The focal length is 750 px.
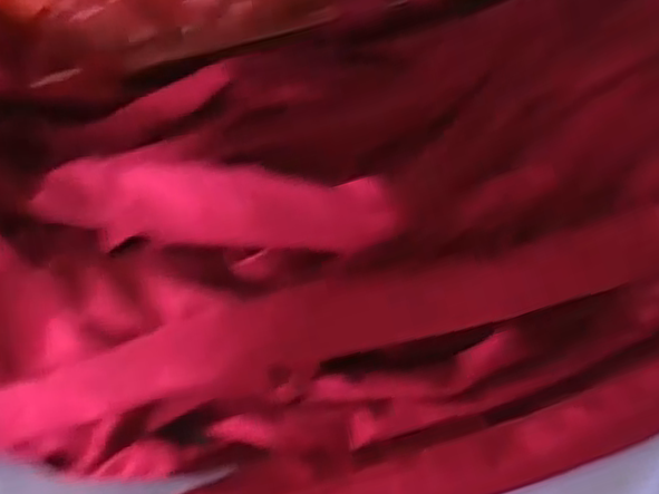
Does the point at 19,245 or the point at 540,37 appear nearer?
the point at 19,245

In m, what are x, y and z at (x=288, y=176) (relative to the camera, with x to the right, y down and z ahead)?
(-0.019, -0.033, 0.345)

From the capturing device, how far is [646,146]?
404mm

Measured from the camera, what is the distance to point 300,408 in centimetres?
33.6

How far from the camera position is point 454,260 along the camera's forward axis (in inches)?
14.38

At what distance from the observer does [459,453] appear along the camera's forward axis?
0.330 m

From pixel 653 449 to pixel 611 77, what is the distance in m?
0.214

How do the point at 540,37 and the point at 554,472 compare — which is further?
the point at 540,37

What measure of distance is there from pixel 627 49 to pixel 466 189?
0.506ft

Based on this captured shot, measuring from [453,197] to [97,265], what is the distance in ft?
0.589

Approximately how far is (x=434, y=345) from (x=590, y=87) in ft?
0.630

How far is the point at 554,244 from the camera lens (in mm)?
373

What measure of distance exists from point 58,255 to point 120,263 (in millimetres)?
31

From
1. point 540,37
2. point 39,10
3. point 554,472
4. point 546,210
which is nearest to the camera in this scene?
point 554,472

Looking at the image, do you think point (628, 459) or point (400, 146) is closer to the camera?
point (628, 459)

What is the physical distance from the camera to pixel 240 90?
427mm

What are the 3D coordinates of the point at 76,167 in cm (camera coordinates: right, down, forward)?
(-13.0, -4.1, 38.1)

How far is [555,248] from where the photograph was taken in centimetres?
37.2

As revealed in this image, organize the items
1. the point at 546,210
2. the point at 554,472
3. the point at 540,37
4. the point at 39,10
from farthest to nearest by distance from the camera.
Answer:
1. the point at 39,10
2. the point at 540,37
3. the point at 546,210
4. the point at 554,472

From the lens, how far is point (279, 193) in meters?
0.345

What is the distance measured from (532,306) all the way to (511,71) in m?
0.161

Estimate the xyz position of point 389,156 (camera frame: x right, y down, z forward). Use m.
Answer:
(0.032, -0.047, 0.391)

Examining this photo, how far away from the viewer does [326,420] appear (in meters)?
0.338
